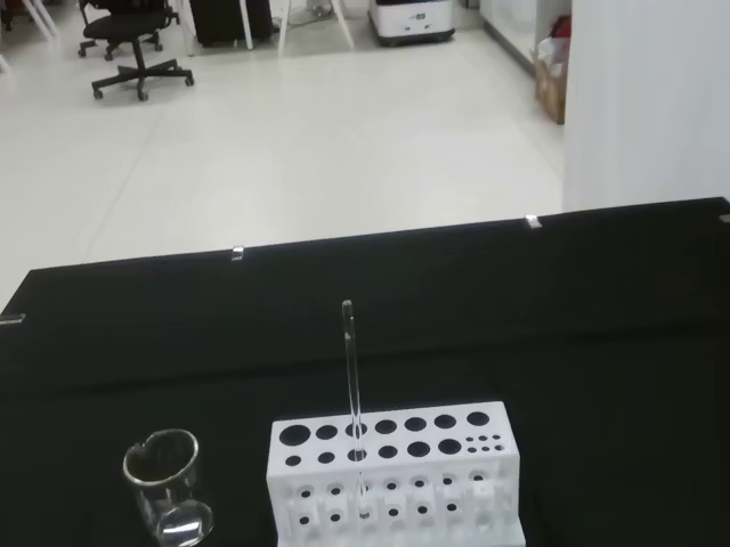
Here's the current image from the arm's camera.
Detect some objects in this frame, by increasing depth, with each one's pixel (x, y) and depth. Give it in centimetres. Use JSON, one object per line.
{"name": "glass stirring rod", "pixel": [347, 307], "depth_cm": 56.7}
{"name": "white robot base", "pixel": [446, 475], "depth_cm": 64.3}
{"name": "glass beaker", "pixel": [161, 471], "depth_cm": 68.3}
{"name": "cardboard box", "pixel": [551, 82], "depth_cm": 334.9}
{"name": "black office chair", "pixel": [129, 21], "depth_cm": 358.1}

